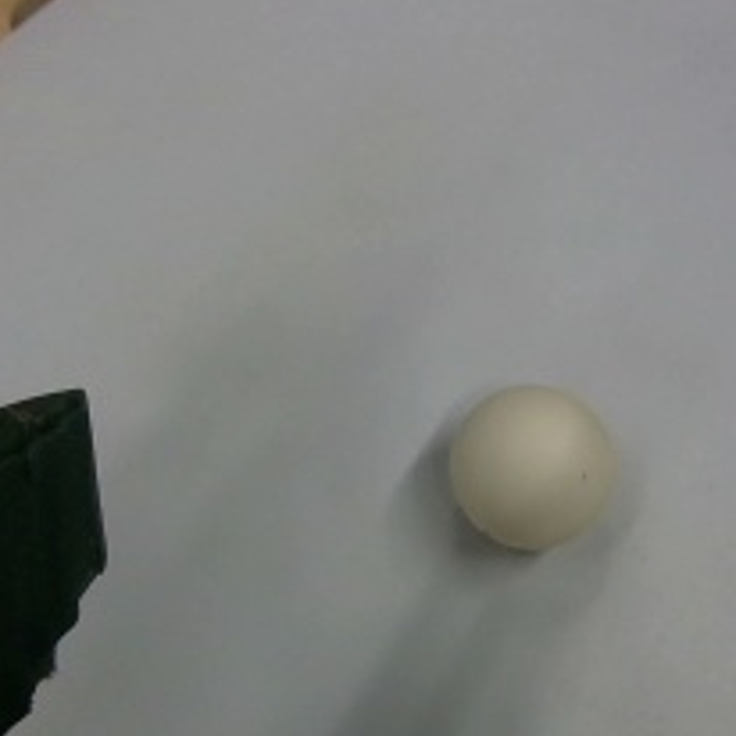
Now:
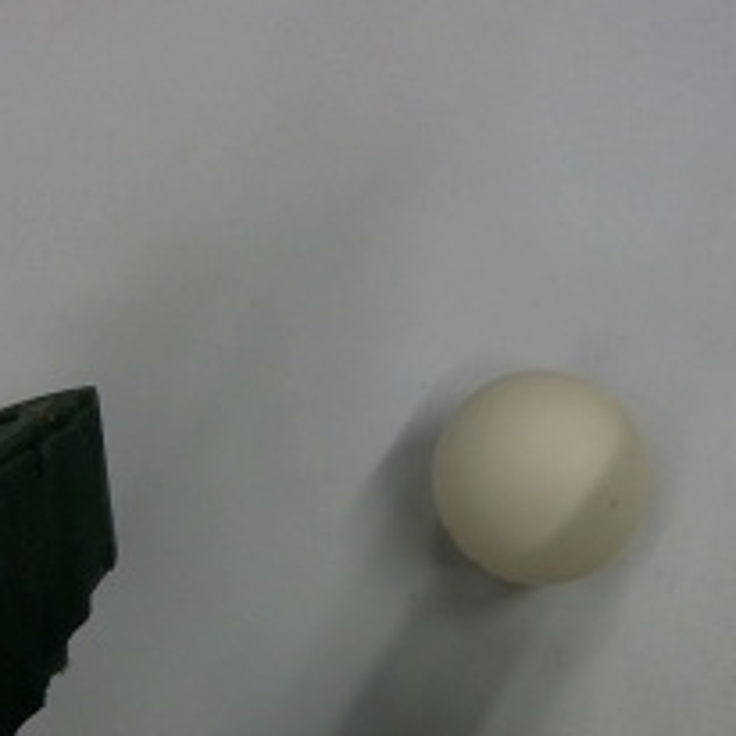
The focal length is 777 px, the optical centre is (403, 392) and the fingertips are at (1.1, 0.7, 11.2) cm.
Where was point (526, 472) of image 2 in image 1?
[515, 456]
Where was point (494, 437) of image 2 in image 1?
[490, 433]
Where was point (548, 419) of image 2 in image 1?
[532, 418]
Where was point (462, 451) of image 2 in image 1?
[467, 449]
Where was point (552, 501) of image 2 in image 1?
[536, 477]
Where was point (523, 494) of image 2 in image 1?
[514, 472]
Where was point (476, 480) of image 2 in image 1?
[478, 467]
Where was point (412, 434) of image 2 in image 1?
[432, 447]
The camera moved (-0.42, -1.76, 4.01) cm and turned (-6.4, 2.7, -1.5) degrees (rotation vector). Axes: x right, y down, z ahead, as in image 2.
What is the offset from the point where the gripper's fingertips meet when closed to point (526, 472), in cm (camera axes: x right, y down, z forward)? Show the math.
In image 1: (515, 456)
Lens distortion: small
Corrected for the turn = (515, 456) rotated by (6.4, -2.7, 1.5) degrees = (477, 371)
Parallax in y = 371 - 472 = -101 px
Pixels from centre = 371 - 392 = -21 px
Depth = (focal length * move down - pixels from centre * move ahead) / parallax = (777 * (-1.76) - (-21) * 4.01) / (-101) = (-1367.52 - (-84.21)) / (-101) = -1283.31 / (-101) = 12.7 cm
Right of the camera = (x - centre x) * depth / focal length = (526 - 403) * 12.7 / 777 = 2.0 cm
Down from the camera = (y - centre y) * depth / focal length = (472 - 392) * 12.7 / 777 = 1.3 cm
Offset = (right, down, depth) - fingertips = (2.0, 1.3, 12.7) - (1.1, 0.7, 11.2) = (0.9, 0.6, 1.5) cm
Between the fingers? maybe
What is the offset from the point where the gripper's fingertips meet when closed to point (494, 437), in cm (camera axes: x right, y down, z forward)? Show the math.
In image 1: (490, 433)
Lens distortion: small
Corrected for the turn = (490, 433) rotated by (6.4, -2.7, 1.5) degrees = (453, 348)
Parallax in y = 348 - 437 = -89 px
Pixels from centre = 348 - 392 = -44 px
Depth = (focal length * move down - pixels from centre * move ahead) / parallax = (777 * (-1.76) - (-44) * 4.01) / (-89) = (-1367.52 - (-176.44)) / (-89) = -1191.08 / (-89) = 13.4 cm
Right of the camera = (x - centre x) * depth / focal length = (494 - 403) * 13.4 / 777 = 1.6 cm
Down from the camera = (y - centre y) * depth / focal length = (437 - 392) * 13.4 / 777 = 0.8 cm
Offset = (right, down, depth) - fingertips = (1.6, 0.8, 13.4) - (1.1, 0.7, 11.2) = (0.5, 0.1, 2.2) cm
Between the fingers? no
